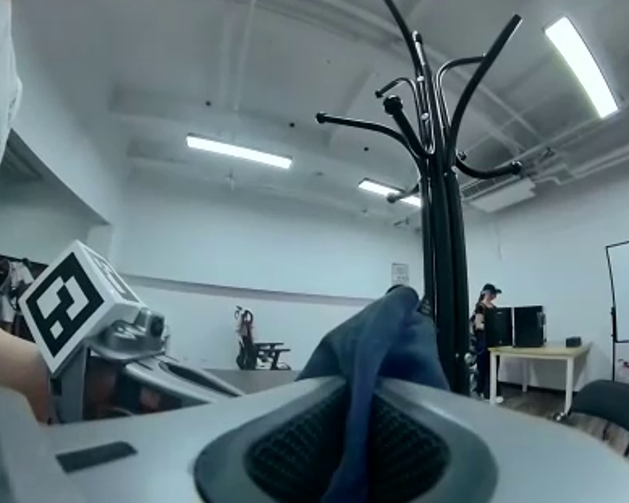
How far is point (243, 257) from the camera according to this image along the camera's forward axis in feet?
12.347

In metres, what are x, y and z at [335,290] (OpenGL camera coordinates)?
(0.348, -0.655, -4.072)

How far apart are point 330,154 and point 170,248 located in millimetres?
2720

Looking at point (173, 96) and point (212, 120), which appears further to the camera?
point (212, 120)

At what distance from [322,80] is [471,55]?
1533 millimetres

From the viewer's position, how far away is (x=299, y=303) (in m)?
3.910

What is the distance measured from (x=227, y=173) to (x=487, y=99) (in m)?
3.629

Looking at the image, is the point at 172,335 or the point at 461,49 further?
the point at 172,335

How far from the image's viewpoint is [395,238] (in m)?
4.570

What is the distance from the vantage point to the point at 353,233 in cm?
433.6

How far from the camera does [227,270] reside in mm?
3674

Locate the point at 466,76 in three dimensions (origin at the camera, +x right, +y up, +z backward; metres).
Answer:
(1.417, 1.744, -1.817)

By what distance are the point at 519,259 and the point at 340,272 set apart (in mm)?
2888

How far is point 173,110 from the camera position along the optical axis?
2.658m

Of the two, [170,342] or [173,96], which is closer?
[173,96]

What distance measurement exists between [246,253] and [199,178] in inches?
56.48

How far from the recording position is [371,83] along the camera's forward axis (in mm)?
2242

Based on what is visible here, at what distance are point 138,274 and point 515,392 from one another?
570.2 cm

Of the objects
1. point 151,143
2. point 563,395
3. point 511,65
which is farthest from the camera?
point 151,143

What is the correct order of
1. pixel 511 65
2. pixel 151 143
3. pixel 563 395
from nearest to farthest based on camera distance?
1. pixel 511 65
2. pixel 563 395
3. pixel 151 143

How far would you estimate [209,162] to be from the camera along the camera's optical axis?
11.374 feet

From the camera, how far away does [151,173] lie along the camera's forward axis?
355.1cm

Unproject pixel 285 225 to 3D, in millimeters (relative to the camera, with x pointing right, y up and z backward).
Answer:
(-480, 424, -4019)
